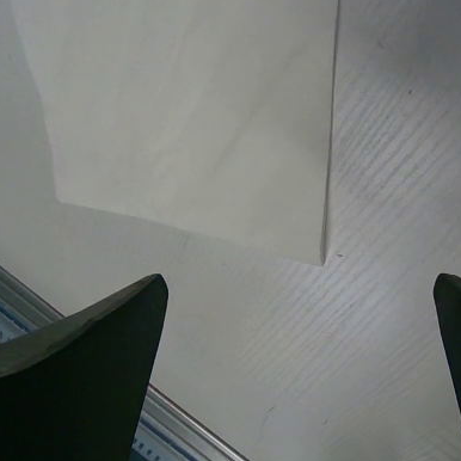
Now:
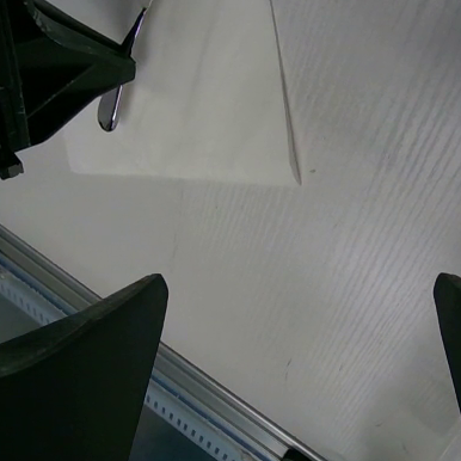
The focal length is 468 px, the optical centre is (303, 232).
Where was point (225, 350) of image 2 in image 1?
[202, 387]
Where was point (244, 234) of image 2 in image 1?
[249, 294]
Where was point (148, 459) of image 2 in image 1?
out of view
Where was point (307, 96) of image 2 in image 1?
[351, 190]
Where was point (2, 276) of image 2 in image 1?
out of view
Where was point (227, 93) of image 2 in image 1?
[261, 167]
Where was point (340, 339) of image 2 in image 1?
[332, 399]
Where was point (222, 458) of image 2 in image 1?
out of view
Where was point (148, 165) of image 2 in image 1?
[151, 210]
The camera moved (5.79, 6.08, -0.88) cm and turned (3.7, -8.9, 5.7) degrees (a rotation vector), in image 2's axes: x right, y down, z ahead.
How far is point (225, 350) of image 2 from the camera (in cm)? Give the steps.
Same point in image 1: (202, 387)
Lens distortion: small
Without the rotation = (202, 387) rotated by (-3.7, 8.9, -5.7) degrees = (292, 424)
Parallax in y = 424 - 350 = 74 px
Pixels from centre = 424 - 232 = 192 px
Depth = (focal length × move down - pixels from centre × move ahead) / parallax = (468 × 6.08 - 192 × (-0.88)) / 74 = (2845.44 - (-168.96)) / 74 = 3014.4 / 74 = 40.7 cm
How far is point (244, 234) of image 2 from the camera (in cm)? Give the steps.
Same point in image 1: (249, 294)
Lens distortion: small
Without the rotation = (249, 294) rotated by (-3.7, 8.9, -5.7) degrees = (330, 326)
Parallax in y = 326 - 234 = 92 px
Pixels from centre = 326 - 232 = 94 px
Depth = (focal length × move down - pixels from centre × move ahead) / parallax = (468 × 6.08 - 94 × (-0.88)) / 92 = (2845.44 - (-82.72)) / 92 = 2928.16 / 92 = 31.8 cm
